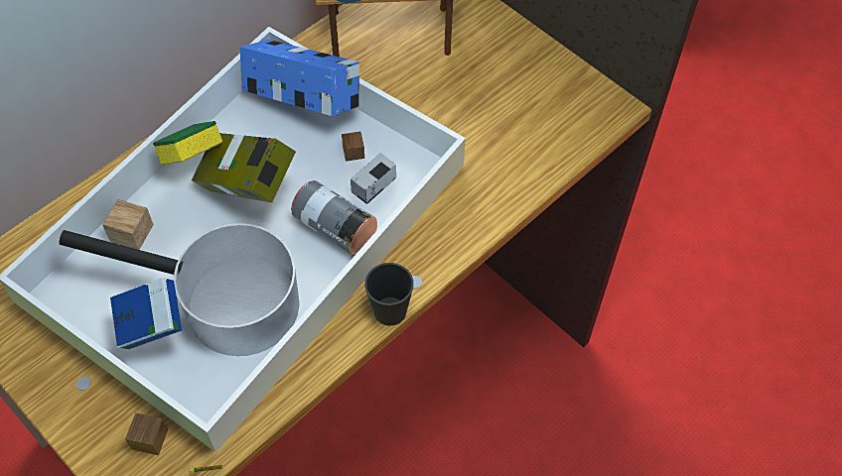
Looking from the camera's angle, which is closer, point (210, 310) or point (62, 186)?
point (210, 310)

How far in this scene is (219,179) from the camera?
1.582m

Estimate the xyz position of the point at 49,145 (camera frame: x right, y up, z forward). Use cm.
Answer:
(-62.8, 15.7, 177.0)

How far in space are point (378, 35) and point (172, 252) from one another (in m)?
0.546

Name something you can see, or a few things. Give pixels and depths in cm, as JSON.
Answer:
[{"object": "cube", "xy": [146, 433], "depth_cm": 141.2}, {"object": "sponge", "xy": [188, 143], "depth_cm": 157.6}]

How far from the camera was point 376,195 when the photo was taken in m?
1.665

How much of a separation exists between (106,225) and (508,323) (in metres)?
1.215

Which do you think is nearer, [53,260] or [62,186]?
[53,260]

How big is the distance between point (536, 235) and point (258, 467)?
2.665ft

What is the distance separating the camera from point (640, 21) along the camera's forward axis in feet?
5.420

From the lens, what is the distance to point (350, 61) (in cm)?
164.6

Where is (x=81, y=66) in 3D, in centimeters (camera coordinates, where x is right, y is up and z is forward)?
(-55.3, 27.9, 171.0)

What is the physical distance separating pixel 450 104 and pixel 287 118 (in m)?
0.274

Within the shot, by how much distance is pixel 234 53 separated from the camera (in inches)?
77.71

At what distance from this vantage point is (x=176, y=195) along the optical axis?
166.2 centimetres

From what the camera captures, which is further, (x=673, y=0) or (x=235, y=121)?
(x=235, y=121)

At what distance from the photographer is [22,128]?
1.701 m

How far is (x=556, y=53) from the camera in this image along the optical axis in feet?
6.011
